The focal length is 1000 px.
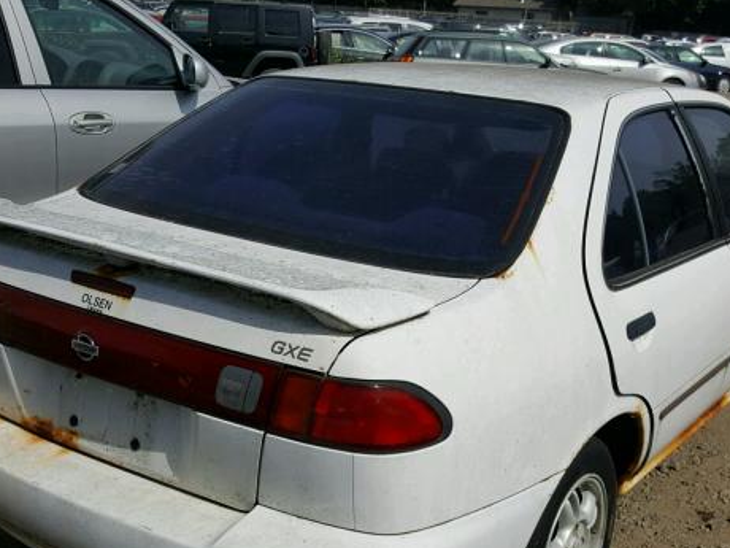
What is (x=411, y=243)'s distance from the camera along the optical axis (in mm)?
2599

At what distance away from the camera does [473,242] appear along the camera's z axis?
8.47 feet

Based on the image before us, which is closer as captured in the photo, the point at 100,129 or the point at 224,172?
the point at 224,172

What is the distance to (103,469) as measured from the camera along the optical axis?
243 cm

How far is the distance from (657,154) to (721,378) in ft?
2.96

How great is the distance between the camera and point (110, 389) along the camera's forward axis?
2.41 m

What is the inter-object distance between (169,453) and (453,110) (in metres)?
1.39

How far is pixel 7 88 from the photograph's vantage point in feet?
15.6

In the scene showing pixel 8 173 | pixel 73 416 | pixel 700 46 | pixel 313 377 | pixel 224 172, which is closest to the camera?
pixel 313 377

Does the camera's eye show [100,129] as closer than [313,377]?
No

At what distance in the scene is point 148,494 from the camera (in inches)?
91.5

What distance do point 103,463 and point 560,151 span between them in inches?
58.8

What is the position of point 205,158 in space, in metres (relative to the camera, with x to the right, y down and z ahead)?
(-0.50, -0.36, 3.13)

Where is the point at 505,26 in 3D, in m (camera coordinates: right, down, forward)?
(5.96, -10.48, 42.52)

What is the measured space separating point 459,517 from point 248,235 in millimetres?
957

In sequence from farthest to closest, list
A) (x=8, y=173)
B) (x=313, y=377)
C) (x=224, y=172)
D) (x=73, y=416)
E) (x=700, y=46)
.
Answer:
(x=700, y=46)
(x=8, y=173)
(x=224, y=172)
(x=73, y=416)
(x=313, y=377)

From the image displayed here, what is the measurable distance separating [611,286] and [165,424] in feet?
4.19

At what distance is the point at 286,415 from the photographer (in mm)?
2123

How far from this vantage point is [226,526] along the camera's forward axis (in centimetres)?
218

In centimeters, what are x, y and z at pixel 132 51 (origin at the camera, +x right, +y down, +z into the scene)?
(-126, -120, 547)

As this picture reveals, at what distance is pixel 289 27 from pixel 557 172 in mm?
15191

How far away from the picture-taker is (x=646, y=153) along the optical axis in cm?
320

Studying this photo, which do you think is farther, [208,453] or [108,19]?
[108,19]
